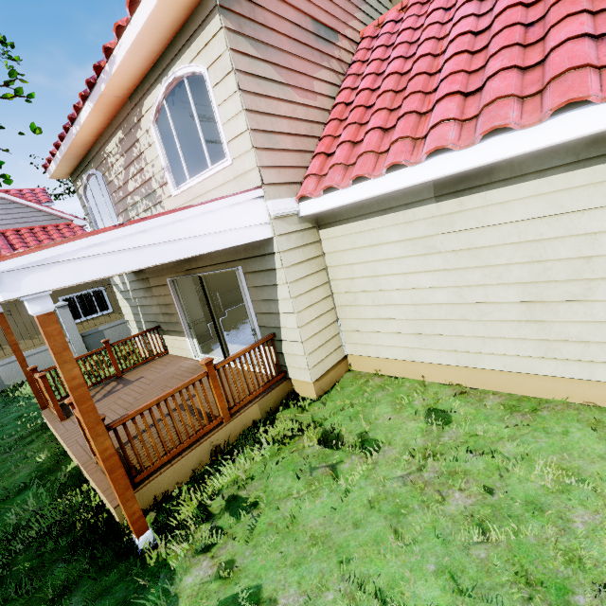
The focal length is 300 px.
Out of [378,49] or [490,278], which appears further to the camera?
[378,49]

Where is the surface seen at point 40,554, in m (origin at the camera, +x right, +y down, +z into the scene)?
(-3.02, 2.89, 3.49)

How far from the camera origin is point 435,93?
3.99 metres

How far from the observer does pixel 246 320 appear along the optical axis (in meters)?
10.4

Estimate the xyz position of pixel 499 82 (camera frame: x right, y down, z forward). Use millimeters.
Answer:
(2080, -2330, 3207)

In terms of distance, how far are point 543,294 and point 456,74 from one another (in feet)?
9.57

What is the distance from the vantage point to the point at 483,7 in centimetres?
423

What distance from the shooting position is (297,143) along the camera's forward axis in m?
5.00

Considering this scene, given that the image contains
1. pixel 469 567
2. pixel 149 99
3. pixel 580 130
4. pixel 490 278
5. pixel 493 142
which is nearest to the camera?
pixel 469 567

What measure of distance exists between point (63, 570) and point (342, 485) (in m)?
3.06

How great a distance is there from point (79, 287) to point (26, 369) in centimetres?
1006

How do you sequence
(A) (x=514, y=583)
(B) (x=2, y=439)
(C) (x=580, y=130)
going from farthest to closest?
(B) (x=2, y=439) → (C) (x=580, y=130) → (A) (x=514, y=583)

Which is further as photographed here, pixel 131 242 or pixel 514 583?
pixel 131 242

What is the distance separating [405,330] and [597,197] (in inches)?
108

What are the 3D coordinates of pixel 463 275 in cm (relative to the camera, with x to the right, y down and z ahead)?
(218, -38, 412)

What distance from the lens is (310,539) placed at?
2916 mm

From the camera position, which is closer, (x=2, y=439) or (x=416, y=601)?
(x=416, y=601)

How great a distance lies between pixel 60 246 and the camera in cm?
269

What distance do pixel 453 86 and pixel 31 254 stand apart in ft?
15.7

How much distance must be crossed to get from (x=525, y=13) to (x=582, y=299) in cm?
344

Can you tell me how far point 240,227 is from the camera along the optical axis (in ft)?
13.8

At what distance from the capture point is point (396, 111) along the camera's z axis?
4.37 m

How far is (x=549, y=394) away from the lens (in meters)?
3.95
